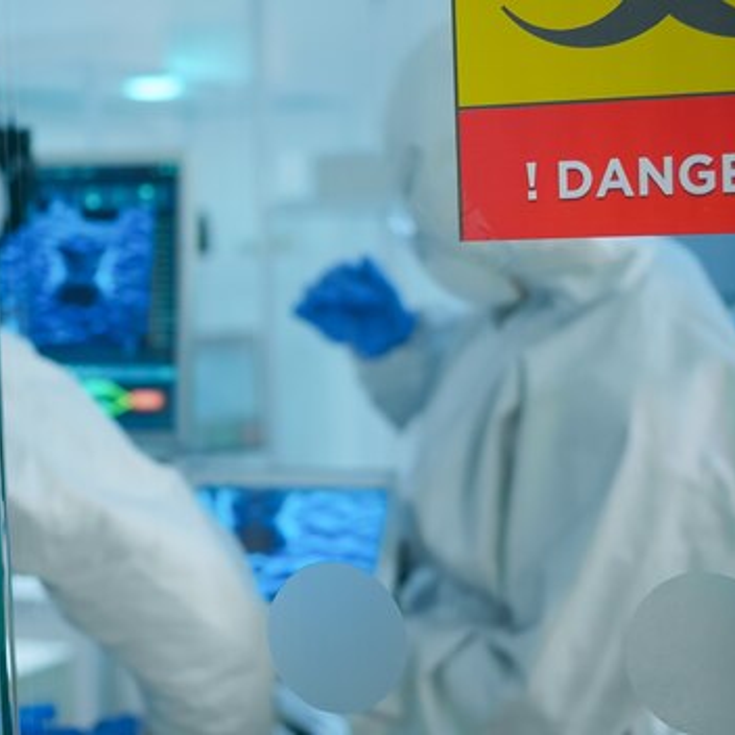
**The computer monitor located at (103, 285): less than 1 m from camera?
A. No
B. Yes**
A

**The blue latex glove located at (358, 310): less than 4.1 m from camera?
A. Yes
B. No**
A

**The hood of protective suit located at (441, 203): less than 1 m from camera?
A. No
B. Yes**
A

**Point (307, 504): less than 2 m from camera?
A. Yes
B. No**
B

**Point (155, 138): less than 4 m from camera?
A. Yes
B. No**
A

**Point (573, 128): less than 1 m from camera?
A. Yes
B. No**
B

